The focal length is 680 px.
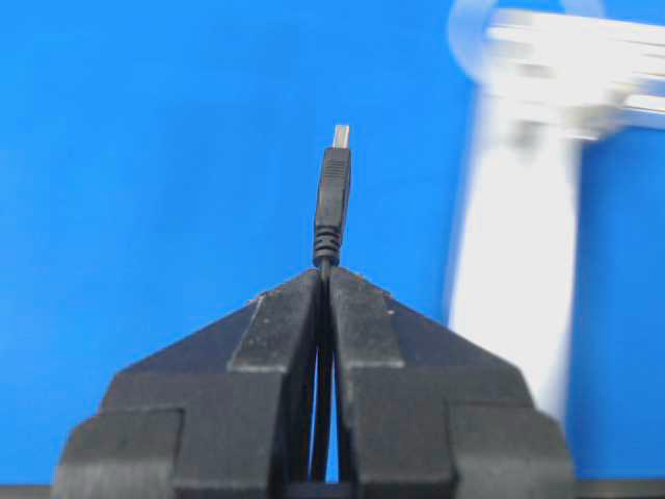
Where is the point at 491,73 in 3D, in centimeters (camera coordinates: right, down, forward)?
(5.9, -6.7, 24.5)

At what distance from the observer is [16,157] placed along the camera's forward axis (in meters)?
0.27

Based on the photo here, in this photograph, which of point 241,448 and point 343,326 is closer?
point 241,448

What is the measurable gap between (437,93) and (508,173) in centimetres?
6.6

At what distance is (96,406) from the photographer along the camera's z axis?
21.8 cm

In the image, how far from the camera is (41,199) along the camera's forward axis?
256 millimetres

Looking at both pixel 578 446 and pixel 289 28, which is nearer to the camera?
pixel 578 446

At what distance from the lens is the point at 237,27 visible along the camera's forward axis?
0.30 meters

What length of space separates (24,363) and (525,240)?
169 mm

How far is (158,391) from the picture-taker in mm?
87

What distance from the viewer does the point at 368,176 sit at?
0.854ft

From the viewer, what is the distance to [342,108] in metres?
0.28

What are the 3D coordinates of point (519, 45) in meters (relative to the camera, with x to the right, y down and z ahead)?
(0.071, -0.080, 0.253)

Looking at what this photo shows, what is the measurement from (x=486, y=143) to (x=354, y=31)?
0.10m

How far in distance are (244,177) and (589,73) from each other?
0.442 ft

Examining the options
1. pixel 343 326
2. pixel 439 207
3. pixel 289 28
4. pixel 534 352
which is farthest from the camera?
pixel 289 28

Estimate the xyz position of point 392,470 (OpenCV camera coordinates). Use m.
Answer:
(0.007, 0.024, 0.077)

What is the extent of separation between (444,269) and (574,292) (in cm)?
4.5

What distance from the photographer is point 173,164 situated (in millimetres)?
263

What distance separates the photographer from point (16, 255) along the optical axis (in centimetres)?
24.4

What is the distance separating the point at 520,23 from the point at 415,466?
222 mm

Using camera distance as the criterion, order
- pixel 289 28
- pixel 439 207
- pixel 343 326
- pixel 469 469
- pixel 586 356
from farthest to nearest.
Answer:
pixel 289 28, pixel 439 207, pixel 586 356, pixel 343 326, pixel 469 469

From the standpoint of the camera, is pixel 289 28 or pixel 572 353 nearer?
pixel 572 353
